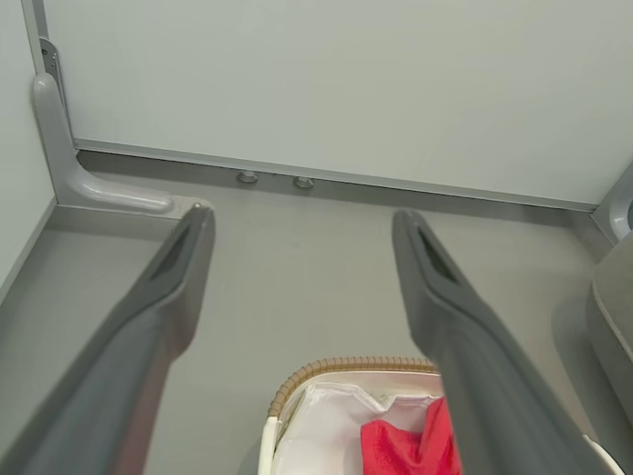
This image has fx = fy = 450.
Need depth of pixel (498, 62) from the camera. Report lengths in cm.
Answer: 63.0 cm
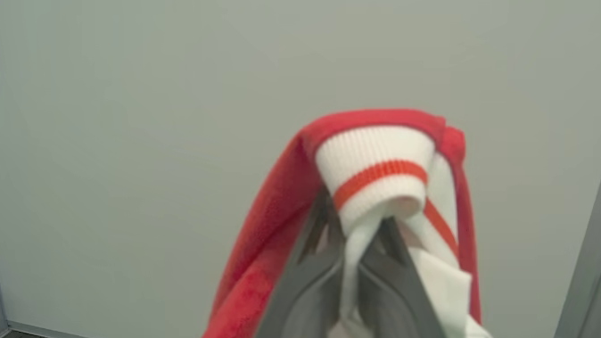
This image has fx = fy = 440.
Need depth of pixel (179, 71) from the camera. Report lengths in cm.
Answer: 61.5 cm
